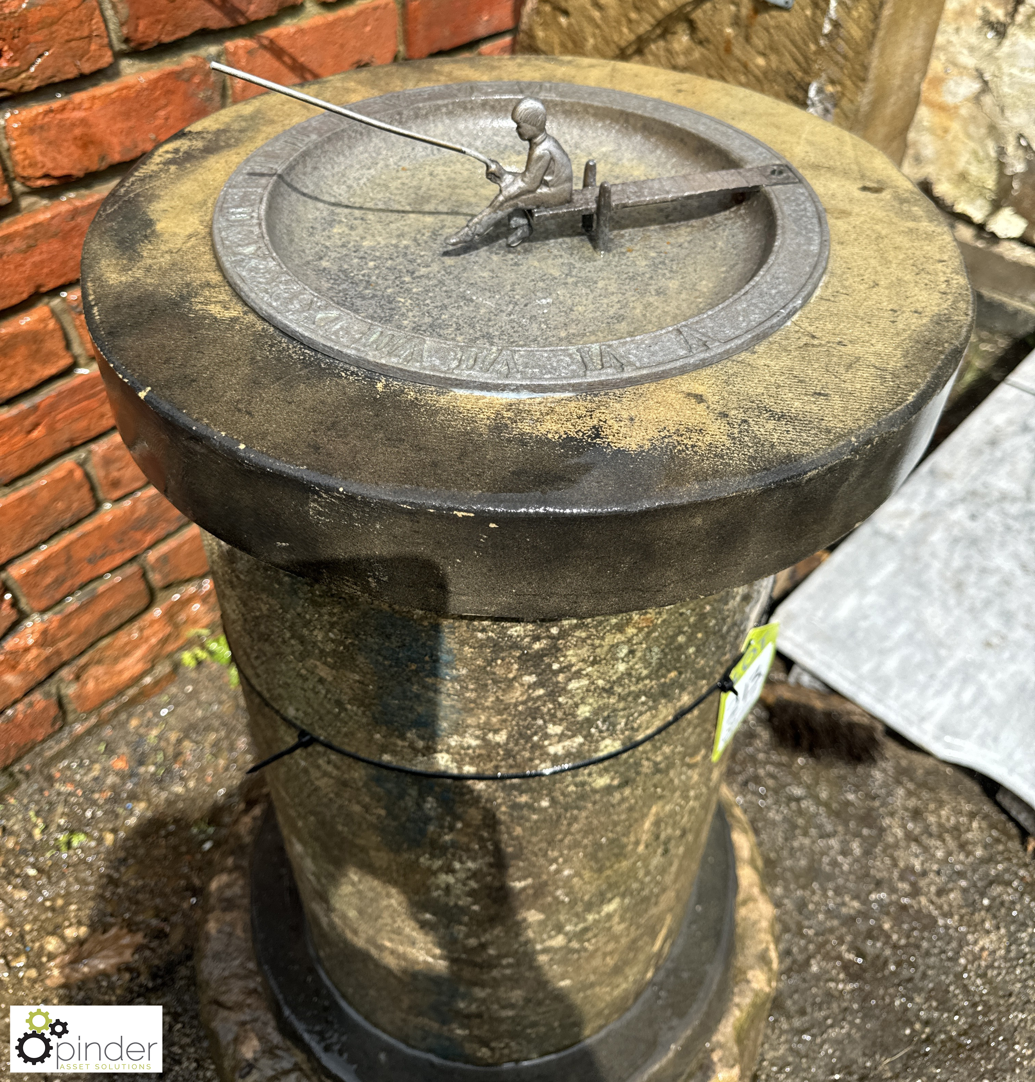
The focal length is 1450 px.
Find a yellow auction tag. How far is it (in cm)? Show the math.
Pixel: (745, 684)
Edge pixels: (713, 762), (770, 623)
Apparent size = √((770 − 713)² + (762 − 623)²) = 150 px
Physical size ≈ 9.9 cm
Distance from the camera = focal length × physical size / apparent size = 1450 × 9.9 / 150 = 95.7 cm
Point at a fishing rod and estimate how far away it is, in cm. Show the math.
Pixel: (347, 113)
Edge pixels: (209, 63), (494, 165)
Apparent size = √((494 − 209)² + (165 − 63)²) = 303 px
Physical size ≈ 17.4 cm
Distance from the camera = focal length × physical size / apparent size = 1450 × 17.4 / 303 = 83.3 cm
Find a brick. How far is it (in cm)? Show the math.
Pixel: (107, 121)
Edge pixels: (12, 158), (215, 82)
Apparent size = √((215 − 12)² + (158 − 82)²) = 217 px
Physical size ≈ 17.1 cm
Distance from the camera = focal length × physical size / apparent size = 1450 × 17.1 / 217 = 114.3 cm
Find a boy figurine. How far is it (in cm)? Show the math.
Pixel: (527, 183)
Edge pixels: (465, 243), (545, 106)
Apparent size = √((545 − 465)² + (243 − 106)²) = 159 px
Physical size ≈ 9.4 cm
Distance from the camera = focal length × physical size / apparent size = 1450 × 9.4 / 159 = 85.7 cm
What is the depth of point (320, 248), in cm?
88.3
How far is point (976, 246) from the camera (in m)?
1.502
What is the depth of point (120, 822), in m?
1.387
